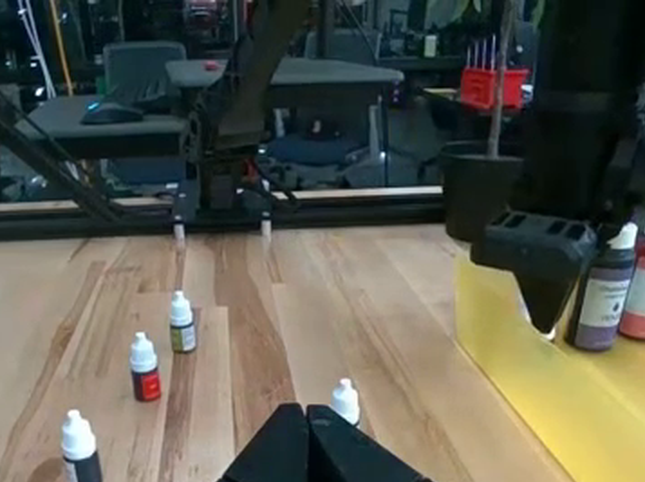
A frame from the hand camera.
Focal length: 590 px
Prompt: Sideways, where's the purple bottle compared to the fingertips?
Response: right 25.0cm

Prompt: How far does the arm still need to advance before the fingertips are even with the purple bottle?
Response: 31.6cm

